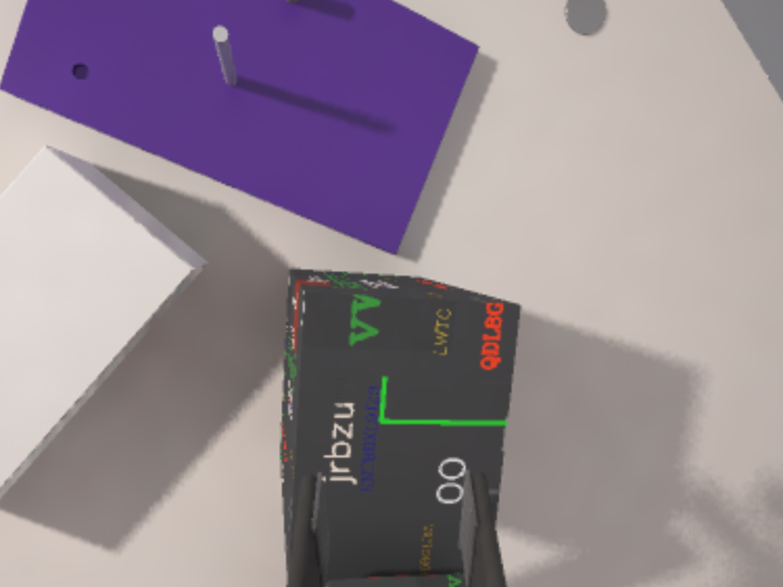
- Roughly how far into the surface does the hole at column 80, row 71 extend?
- about 0.2 inches
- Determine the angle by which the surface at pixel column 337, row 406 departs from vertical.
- about 90°
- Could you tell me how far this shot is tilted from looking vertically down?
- about 13°
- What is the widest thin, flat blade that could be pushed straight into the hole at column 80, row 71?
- about 0.3 inches
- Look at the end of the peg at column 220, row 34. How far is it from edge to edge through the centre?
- about 0.2 inches
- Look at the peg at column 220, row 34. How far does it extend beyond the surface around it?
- about 2.5 inches
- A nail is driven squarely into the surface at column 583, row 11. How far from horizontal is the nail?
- about 90°
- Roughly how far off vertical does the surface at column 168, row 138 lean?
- about 90°
